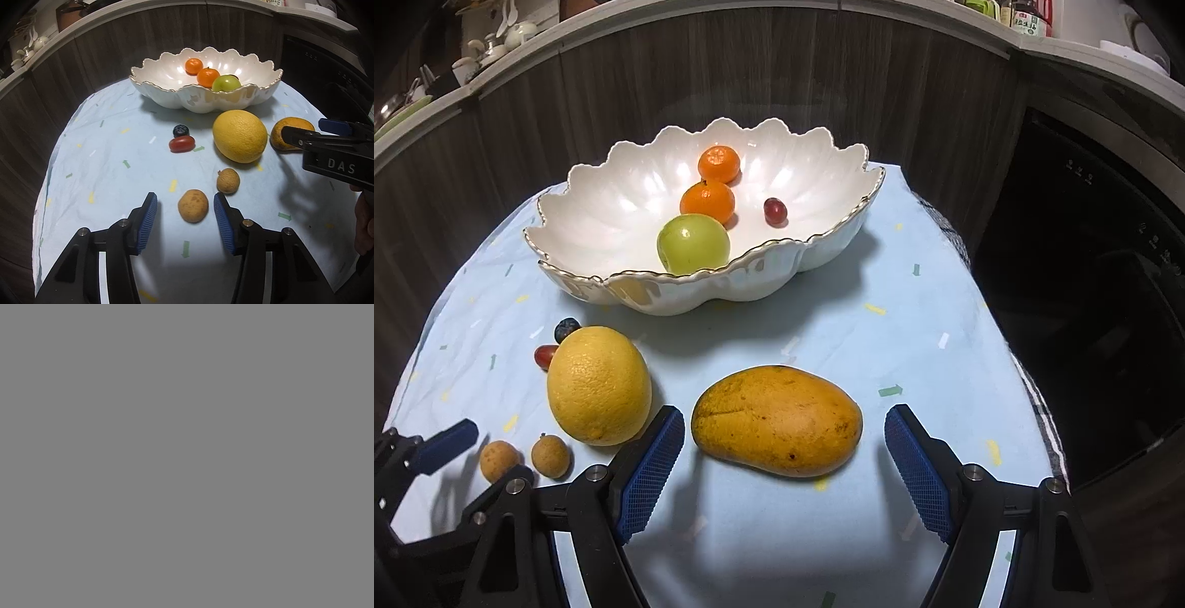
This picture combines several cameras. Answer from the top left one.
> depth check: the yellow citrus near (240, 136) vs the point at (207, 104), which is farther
point at (207, 104)
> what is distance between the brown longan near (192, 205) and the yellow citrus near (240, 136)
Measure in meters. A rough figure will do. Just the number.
0.07
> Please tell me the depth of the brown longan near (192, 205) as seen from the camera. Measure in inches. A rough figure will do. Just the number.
4
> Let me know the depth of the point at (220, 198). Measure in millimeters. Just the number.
106
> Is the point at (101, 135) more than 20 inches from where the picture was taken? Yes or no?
No
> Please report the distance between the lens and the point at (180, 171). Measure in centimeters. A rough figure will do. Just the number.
15
